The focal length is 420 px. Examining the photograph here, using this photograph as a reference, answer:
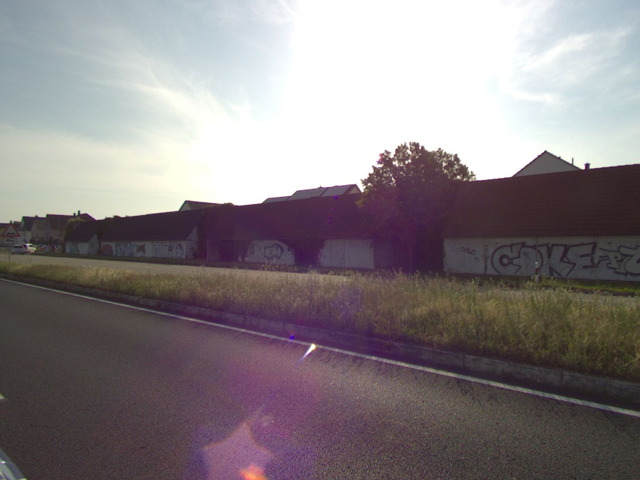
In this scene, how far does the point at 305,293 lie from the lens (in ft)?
26.9

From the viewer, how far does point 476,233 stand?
27745 millimetres

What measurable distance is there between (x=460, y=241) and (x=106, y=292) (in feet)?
74.9

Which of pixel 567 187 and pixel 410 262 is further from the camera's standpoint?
pixel 410 262

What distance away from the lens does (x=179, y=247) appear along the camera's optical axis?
5427 centimetres

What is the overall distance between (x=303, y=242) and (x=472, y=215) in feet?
48.6

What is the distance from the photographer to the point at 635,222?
22258mm

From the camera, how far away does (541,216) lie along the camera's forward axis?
1012 inches

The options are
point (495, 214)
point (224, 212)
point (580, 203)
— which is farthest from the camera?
point (224, 212)

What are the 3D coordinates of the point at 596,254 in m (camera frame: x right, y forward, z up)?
(15.18, 23.25, -0.79)

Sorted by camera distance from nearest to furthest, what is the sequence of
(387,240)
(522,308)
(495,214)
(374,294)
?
(522,308) < (374,294) < (495,214) < (387,240)

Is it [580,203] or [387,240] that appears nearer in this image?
[580,203]

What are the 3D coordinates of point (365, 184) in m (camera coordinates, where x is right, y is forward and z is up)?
(3.45, 31.96, 4.07)

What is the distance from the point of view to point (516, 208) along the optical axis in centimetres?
2728

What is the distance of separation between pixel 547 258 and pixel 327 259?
17.3 m

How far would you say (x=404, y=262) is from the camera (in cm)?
3469

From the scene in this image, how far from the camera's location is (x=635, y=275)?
22.1 metres

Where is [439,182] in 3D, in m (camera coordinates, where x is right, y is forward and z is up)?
(8.58, 30.38, 4.04)

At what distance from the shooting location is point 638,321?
202 inches

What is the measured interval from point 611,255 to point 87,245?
7794cm

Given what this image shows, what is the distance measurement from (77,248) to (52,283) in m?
73.9

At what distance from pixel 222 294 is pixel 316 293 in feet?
7.17

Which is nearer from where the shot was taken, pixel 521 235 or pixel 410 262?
pixel 521 235
